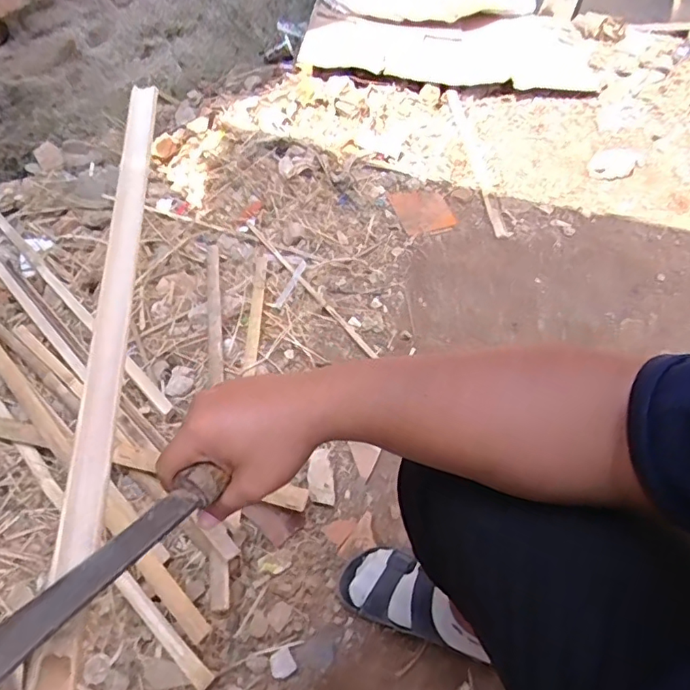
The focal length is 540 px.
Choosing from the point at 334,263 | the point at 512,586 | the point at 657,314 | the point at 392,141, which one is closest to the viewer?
the point at 512,586

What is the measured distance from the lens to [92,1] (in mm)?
1373

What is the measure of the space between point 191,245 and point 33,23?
0.706m

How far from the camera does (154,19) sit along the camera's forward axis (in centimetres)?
148.7

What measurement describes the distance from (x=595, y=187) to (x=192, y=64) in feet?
3.929

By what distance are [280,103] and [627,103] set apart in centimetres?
105.8

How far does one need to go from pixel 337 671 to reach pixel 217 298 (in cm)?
67.9

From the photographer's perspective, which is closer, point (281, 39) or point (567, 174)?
point (567, 174)

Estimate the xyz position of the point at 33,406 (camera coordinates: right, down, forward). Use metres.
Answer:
(-0.538, 0.106, 0.933)

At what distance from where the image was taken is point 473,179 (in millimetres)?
1340

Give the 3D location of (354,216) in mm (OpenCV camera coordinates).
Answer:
(21, -298, 1256)

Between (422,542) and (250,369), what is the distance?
571mm

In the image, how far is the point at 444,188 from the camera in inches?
52.94

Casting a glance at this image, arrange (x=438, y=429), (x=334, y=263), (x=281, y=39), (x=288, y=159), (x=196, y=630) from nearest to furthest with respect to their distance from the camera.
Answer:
(x=438, y=429) → (x=196, y=630) → (x=334, y=263) → (x=288, y=159) → (x=281, y=39)

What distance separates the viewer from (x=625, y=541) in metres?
0.387

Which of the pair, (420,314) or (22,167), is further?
(22,167)

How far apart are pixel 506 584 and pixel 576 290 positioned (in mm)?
812

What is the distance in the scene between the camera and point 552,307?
1.076 m

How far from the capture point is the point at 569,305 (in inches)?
42.89

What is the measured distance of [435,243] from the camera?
1.210 meters

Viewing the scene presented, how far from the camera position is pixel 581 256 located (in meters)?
1.132

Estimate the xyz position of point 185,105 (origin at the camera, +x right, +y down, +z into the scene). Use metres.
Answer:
(-0.461, -0.692, 1.559)
